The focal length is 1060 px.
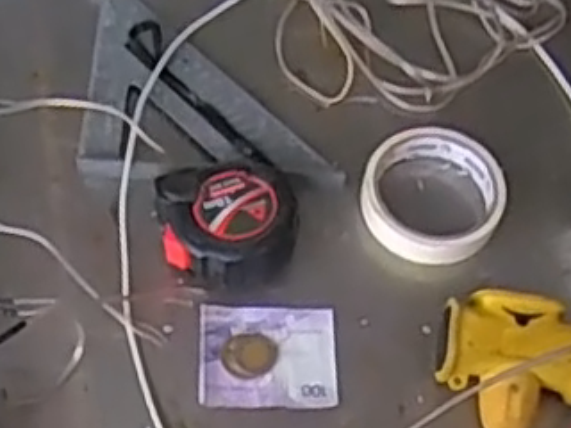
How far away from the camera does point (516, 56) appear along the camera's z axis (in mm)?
773

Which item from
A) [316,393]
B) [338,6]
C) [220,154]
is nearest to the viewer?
[316,393]

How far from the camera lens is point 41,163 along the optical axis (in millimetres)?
704

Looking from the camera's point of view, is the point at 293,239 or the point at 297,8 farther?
the point at 297,8

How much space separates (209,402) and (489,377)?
164mm

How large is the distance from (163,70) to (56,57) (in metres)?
0.08

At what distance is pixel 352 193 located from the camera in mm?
723

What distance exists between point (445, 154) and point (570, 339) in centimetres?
16.6

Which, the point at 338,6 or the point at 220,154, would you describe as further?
the point at 338,6

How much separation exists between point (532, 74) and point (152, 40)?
274mm

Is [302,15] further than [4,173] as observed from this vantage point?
Yes

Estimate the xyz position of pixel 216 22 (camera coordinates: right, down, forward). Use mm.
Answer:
(-51, -143, 786)

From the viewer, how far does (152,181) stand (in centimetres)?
69.4

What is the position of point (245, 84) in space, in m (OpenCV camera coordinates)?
(-0.029, -0.093, 0.765)

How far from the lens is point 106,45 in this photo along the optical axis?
765mm

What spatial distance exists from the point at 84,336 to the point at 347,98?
0.26 metres

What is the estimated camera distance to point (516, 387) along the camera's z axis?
0.62m

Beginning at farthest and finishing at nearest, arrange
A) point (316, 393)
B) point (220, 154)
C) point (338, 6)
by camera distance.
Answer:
point (338, 6), point (220, 154), point (316, 393)

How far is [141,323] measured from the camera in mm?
657

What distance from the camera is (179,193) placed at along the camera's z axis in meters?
0.67

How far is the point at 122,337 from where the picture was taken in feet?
2.13

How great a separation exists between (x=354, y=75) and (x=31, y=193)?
0.25 m

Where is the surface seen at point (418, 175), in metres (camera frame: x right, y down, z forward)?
(0.091, -0.026, 0.737)
